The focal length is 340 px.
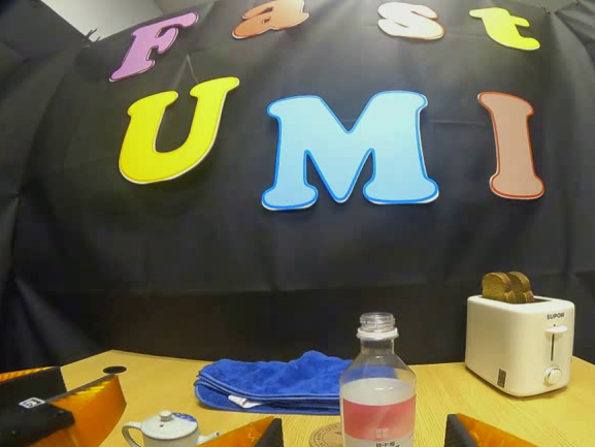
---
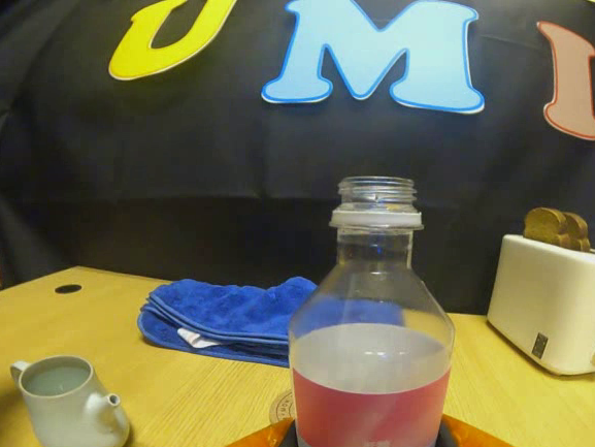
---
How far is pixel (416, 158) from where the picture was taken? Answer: 0.484 m.
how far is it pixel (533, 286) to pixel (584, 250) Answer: 0.091 m.
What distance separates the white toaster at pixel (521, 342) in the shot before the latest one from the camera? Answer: 0.359 m.
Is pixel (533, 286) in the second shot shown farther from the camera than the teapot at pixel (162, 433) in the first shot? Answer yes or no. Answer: Yes.
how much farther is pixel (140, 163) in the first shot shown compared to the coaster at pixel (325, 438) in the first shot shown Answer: 0.437 m.
